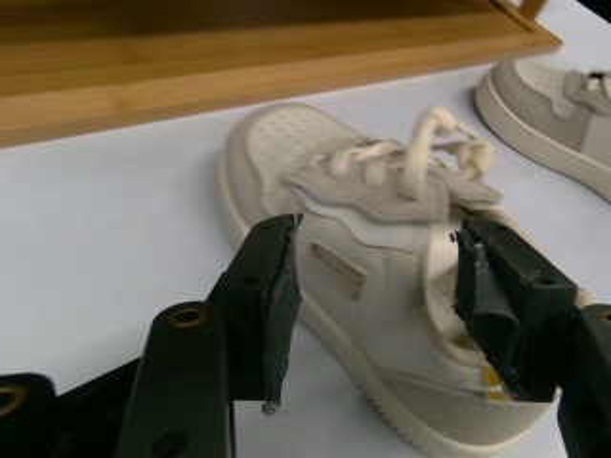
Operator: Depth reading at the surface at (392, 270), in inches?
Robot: 4 inches
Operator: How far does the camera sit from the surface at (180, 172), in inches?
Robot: 8 inches
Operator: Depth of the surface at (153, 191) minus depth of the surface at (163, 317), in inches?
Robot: 5 inches
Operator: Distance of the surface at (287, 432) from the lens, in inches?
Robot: 6 inches
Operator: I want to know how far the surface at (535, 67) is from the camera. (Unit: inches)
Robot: 10 inches
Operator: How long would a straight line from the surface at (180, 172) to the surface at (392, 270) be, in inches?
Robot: 5 inches
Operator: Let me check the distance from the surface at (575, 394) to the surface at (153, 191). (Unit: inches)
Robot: 7 inches
